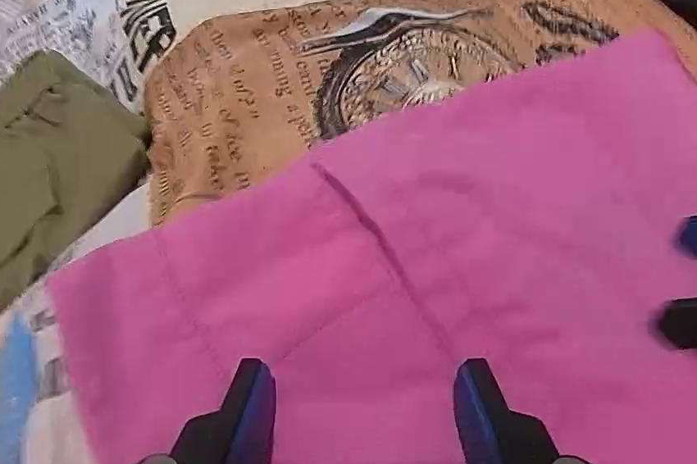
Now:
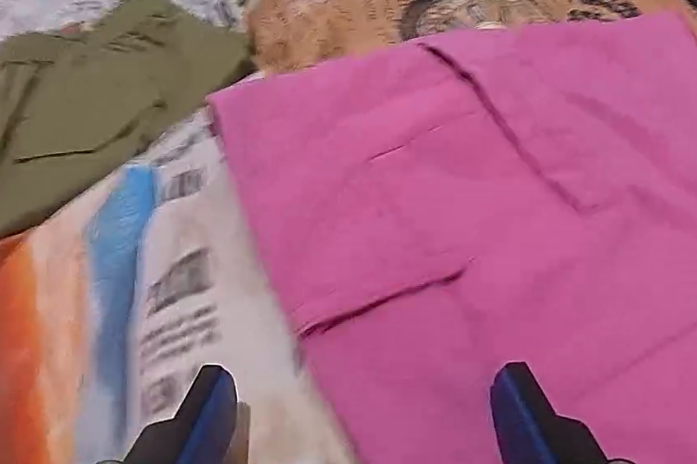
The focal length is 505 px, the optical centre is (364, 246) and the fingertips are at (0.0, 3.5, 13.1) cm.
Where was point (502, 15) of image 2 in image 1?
[453, 66]
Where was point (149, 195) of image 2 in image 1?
[28, 378]
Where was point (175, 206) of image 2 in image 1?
[49, 410]
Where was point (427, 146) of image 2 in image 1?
[315, 359]
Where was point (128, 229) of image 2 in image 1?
[15, 415]
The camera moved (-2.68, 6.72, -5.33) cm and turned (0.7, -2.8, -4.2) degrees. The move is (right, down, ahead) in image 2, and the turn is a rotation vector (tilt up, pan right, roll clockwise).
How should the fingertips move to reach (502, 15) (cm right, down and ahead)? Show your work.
Match in image 1: (453, 66)
Lens distortion: too large to triangulate
Depth ≈ 29.8 cm
Right of the camera ≈ 9.1 cm
Down from the camera ≈ -15.2 cm
From the fingertips = (right, down, depth) - fingertips = (9.1, -15.2, 29.8) - (0.0, 3.5, 13.1) = (9.1, -18.7, 16.7) cm
Would closing now pinch that exact spot? no
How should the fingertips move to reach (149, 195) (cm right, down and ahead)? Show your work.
Match in image 1: (28, 378)
Lens distortion: too large to triangulate
Depth ≈ 22.1 cm
Right of the camera ≈ -10.1 cm
Down from the camera ≈ -2.4 cm
From the fingertips = (right, down, depth) - fingertips = (-10.1, -2.4, 22.1) - (0.0, 3.5, 13.1) = (-10.1, -5.9, 9.0) cm
Would closing now pinch that exact spot? no
